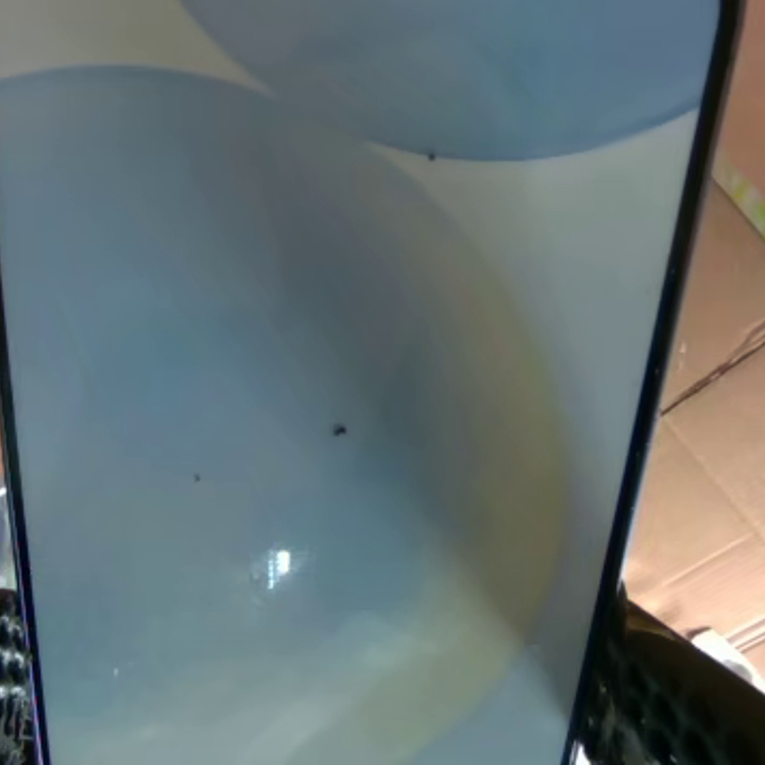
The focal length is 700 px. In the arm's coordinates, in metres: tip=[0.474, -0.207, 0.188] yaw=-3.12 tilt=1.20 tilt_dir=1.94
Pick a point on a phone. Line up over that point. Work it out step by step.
Phone: at (340, 194)
Where the gripper would land: (313, 626)
Offset right in the image ~ 0.036 m
Offset up in the image ~ 0.026 m
Image right, in the arm's axes = (cos(yaw), sin(yaw)) = (cos(-3.12), sin(-3.12)) = (-1.000, -0.022)
Image up, in the arm's axes = (-sin(yaw), cos(yaw)) = (0.022, -1.000)
Move = offset right * image right + offset up * image up = 0.036 * (-1.000, -0.022) + 0.026 * (0.022, -1.000) = (-0.035, -0.027) m
Goal = tip + move = (0.474, -0.207) + (-0.035, -0.027) = (0.439, -0.234) m
Length of the move = sqrt((-0.035)**2 + (-0.027)**2) = 0.044 m
Lined up already (within 0.02 m)? 0.044 >= 0.02, so no
